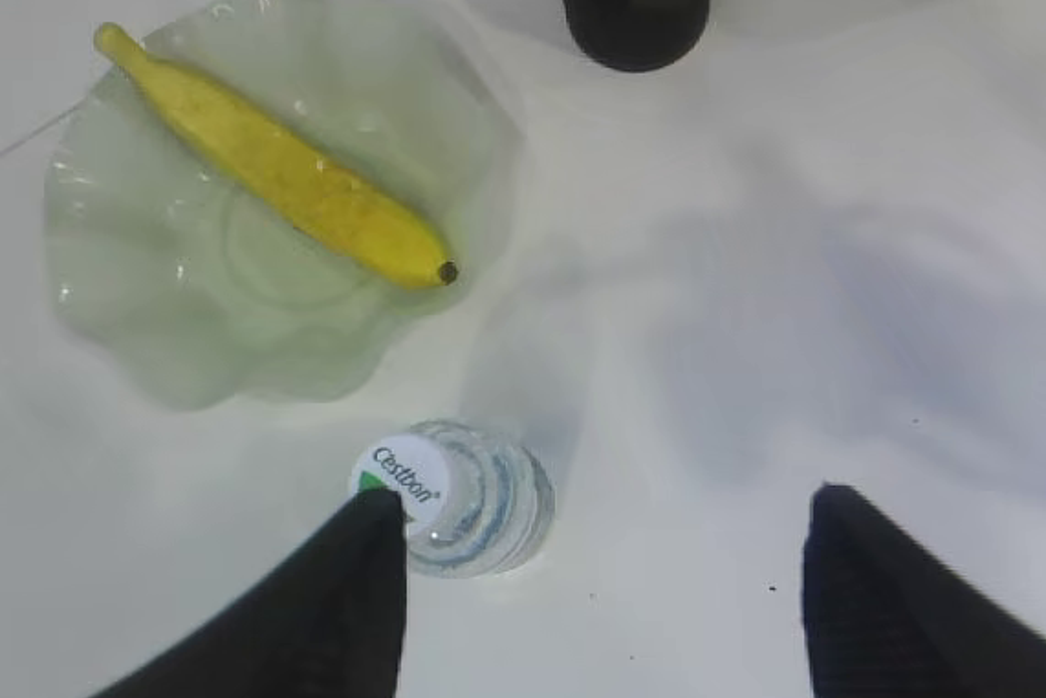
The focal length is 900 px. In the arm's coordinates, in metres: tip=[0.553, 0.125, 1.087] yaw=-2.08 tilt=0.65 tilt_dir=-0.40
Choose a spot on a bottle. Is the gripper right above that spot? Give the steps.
Bottle: at (479, 495)
Where the gripper would land: (644, 570)
Gap right in the image ≈ -0.051 m
Gap up in the image ≈ 0.021 m
Image right, in the arm's axes = (cos(yaw), sin(yaw)) = (cos(-2.08), sin(-2.08)) = (-0.487, -0.873)
Image up, in the arm's axes = (-sin(yaw), cos(yaw)) = (0.873, -0.487)
Move = gap right × image right + gap up × image up = -0.051 × (-0.487, -0.873) + 0.021 × (0.873, -0.487) = (0.043, 0.034) m
Target = tip + move = (0.553, 0.125) + (0.043, 0.034) = (0.596, 0.159) m
Length of the move = √(0.043² + 0.034²) = 0.055 m
Lined up (within 0.02 m)? 0.055 ≥ 0.02, so no
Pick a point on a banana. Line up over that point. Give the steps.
Banana: at (356, 220)
Where the gripper would land: (644, 570)
Gap right in the image ≈ -0.133 m
Gap up in the image ≈ 0.157 m
Image right, in the arm's axes = (cos(yaw), sin(yaw)) = (cos(-2.08), sin(-2.08)) = (-0.487, -0.873)
Image up, in the arm's axes = (-sin(yaw), cos(yaw)) = (0.873, -0.487)
Move = gap right × image right + gap up × image up = -0.133 × (-0.487, -0.873) + 0.157 × (0.873, -0.487) = (0.202, 0.040) m
Target = tip + move = (0.553, 0.125) + (0.202, 0.040) = (0.755, 0.165) m
Length of the move = √(0.202² + 0.040²) = 0.206 m
Lined up to begin with (within 0.02 m)? 0.206 ≥ 0.02, so no
